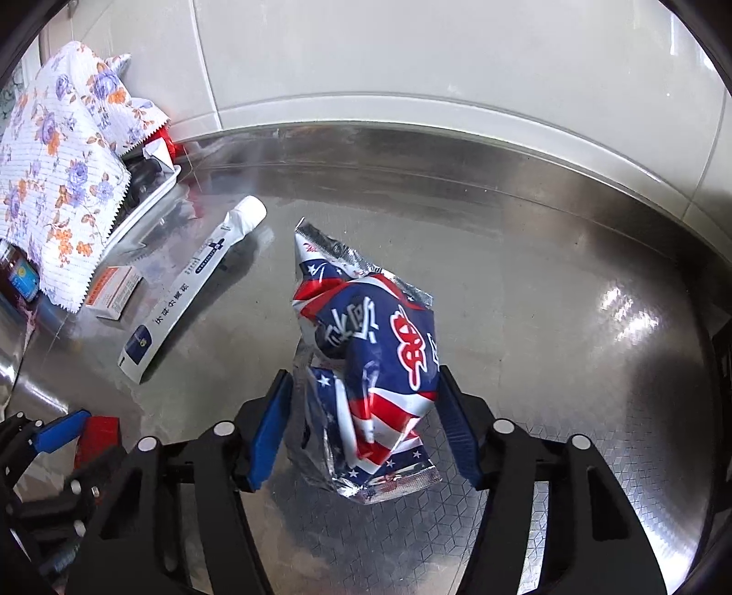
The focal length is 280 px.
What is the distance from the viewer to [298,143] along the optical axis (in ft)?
0.89

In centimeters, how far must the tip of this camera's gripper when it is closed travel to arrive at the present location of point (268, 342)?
6.6

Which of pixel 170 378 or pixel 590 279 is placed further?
pixel 590 279

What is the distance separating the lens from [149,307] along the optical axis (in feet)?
0.58

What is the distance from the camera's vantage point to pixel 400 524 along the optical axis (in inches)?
3.80

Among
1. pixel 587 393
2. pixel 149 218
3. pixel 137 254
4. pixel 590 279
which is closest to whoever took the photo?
pixel 587 393

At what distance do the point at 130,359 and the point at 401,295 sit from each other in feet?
0.59

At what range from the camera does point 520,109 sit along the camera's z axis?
0.577 ft

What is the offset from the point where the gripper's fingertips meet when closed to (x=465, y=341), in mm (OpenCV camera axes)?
(55, -14, 22)

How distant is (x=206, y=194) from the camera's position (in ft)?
0.90

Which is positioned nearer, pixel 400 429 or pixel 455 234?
pixel 400 429

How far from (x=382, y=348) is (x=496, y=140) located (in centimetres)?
23.3

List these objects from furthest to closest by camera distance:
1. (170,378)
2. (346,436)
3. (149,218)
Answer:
(149,218) → (170,378) → (346,436)

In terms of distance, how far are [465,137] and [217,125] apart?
0.30 meters

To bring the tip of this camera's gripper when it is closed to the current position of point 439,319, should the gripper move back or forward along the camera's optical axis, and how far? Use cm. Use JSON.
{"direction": "forward", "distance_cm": 3.1}

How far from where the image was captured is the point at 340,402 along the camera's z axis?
0.250 feet

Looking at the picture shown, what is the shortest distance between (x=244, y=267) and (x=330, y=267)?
12.6cm

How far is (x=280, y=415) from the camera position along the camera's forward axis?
0.09 m

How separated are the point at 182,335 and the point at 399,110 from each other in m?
0.26

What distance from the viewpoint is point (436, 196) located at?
0.24m

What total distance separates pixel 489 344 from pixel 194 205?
0.32 meters

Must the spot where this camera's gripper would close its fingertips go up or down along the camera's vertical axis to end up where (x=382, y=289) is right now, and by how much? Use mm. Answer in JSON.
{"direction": "up", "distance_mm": 41}

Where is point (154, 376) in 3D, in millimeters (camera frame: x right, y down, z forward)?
(-140, 50, 143)

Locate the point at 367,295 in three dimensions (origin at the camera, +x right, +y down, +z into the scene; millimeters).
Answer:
(1, -2, 90)

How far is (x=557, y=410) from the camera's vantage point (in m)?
0.12

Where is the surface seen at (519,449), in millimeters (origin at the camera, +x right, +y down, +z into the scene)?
(43, 41, 62)
